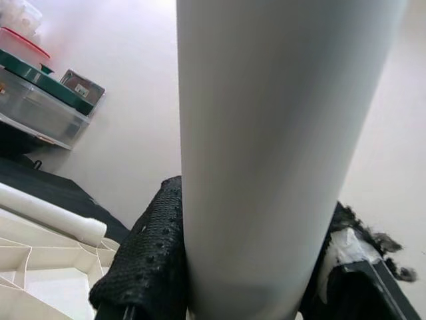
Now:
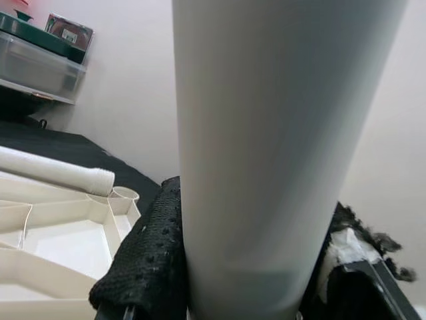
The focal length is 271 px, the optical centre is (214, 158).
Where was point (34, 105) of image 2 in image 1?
[33, 146]
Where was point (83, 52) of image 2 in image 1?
[91, 106]
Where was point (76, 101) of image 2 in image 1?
[74, 147]
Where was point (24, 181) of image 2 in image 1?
[24, 223]
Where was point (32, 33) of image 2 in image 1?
[50, 84]
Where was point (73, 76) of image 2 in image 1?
[77, 125]
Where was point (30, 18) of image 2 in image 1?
[51, 71]
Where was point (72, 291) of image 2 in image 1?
out of view
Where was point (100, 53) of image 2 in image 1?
[107, 109]
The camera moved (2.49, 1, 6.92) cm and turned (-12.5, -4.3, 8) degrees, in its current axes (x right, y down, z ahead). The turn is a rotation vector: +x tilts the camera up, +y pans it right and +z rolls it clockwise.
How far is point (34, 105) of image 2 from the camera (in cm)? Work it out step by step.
Same point in image 1: (33, 146)
Lens distortion: small
With the camera's turn undone = (33, 146) rotated by (12.5, 4.3, -8) degrees = (53, 111)
Disparity in x = 53 − 34 = 19 px
Pixels from centre = 53 − 214 = -161 px
Depth = (focal length × move right − pixels from centre × move ahead) ÷ disparity = (271 × 2.49 − (-161) × 6.92) ÷ 19 = (674.79 − (-1114.12)) ÷ 19 = 1788.91 ÷ 19 = 94.2 cm
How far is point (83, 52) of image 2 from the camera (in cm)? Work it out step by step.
Same point in image 1: (91, 106)
Lens distortion: small
With the camera's turn undone = (91, 106) rotated by (12.5, 4.3, -8) degrees = (98, 61)
Disparity in x = 98 − 83 = 15 px
Pixels from centre = 98 − 214 = -116 px
Depth = (focal length × move right − pixels from centre × move ahead) ÷ disparity = (271 × 2.49 − (-116) × 6.92) ÷ 15 = (674.79 − (-802.72)) ÷ 15 = 1477.51 ÷ 15 = 98.5 cm
